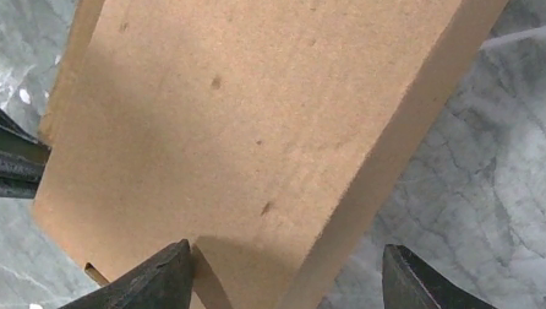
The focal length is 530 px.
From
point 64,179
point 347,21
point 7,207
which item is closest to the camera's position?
point 347,21

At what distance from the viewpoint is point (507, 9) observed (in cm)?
15.2

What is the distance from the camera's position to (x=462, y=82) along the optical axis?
0.160 m

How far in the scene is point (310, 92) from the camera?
12.9 cm

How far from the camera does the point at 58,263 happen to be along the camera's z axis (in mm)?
259

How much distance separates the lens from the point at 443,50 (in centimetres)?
12.0

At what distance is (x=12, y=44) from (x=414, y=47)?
0.692 feet

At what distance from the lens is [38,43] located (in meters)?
0.251

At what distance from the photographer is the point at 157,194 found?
15.5 cm

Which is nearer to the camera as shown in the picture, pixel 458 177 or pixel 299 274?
pixel 299 274

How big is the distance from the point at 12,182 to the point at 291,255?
0.114 metres

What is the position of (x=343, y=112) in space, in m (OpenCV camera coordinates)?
(0.017, -0.010, 0.125)

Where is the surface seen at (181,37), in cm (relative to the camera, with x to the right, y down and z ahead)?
(-2.4, -3.1, 14.6)

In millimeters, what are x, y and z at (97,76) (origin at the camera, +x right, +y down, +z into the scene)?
(-52, -23, 162)

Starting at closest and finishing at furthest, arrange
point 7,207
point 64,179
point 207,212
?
point 207,212, point 64,179, point 7,207

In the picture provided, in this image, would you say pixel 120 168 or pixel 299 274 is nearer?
pixel 299 274

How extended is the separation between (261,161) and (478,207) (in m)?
0.072

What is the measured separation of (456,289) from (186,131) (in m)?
0.083

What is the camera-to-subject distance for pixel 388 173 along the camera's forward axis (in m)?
0.142

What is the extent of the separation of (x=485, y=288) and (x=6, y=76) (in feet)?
0.765

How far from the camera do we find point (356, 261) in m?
0.182

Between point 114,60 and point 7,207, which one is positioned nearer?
point 114,60

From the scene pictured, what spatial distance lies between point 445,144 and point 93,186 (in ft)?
0.361
